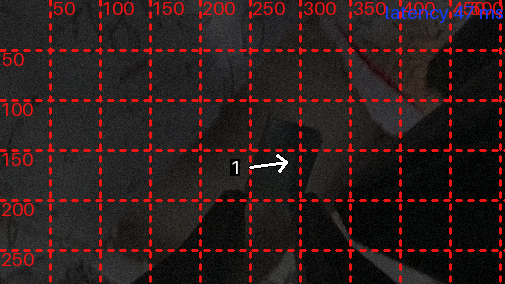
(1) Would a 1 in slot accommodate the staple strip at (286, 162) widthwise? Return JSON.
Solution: {"estimate": true}
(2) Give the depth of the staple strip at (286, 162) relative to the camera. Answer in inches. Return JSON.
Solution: {"estimate_in": 6.0}
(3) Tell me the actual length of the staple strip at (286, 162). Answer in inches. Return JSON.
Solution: {"estimate_in": 0.9}
